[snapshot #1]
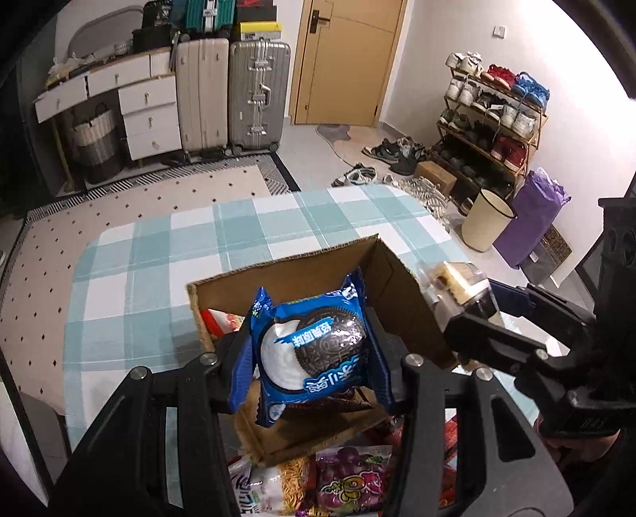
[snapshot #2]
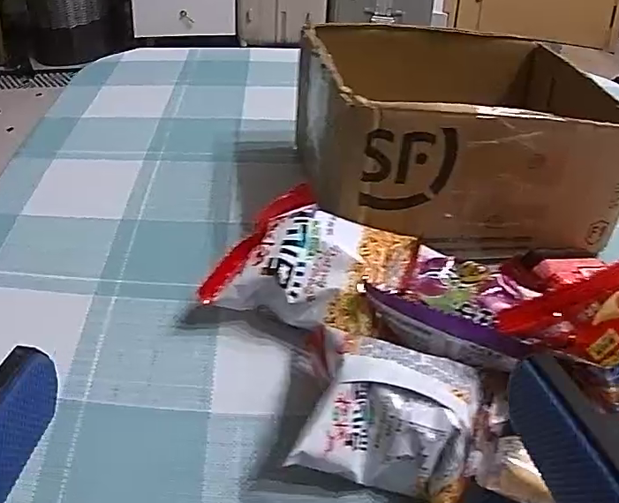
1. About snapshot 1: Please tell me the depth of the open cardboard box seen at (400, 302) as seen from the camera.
0.256 m
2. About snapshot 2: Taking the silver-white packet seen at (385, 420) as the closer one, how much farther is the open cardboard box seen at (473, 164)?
0.096 m
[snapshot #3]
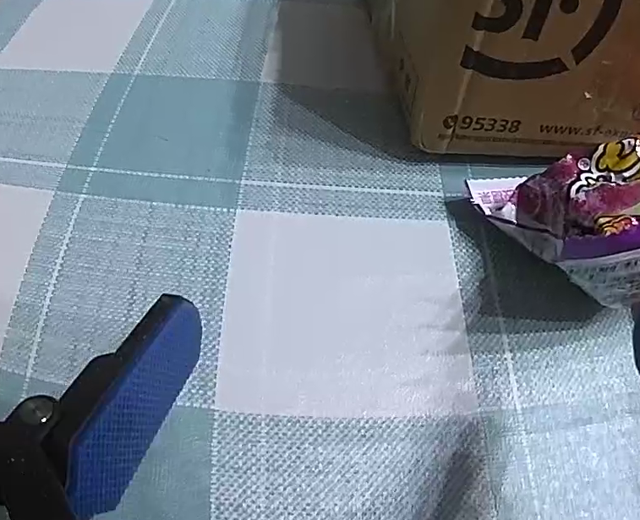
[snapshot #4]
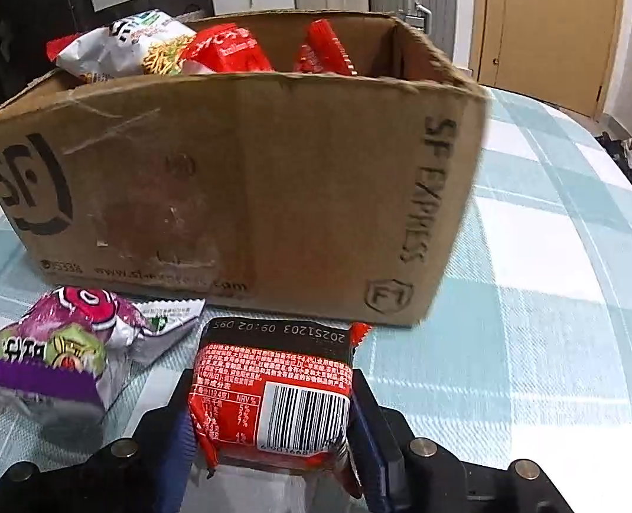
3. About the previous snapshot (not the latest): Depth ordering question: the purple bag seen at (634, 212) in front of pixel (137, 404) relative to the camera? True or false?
false
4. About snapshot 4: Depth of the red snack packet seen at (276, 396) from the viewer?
0.096 m
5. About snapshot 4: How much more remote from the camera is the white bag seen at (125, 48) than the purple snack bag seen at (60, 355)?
0.068 m
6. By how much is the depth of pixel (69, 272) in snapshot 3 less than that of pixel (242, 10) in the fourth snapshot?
1.133 m
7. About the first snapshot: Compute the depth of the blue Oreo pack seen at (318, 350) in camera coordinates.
0.097 m
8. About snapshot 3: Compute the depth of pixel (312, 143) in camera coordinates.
0.213 m
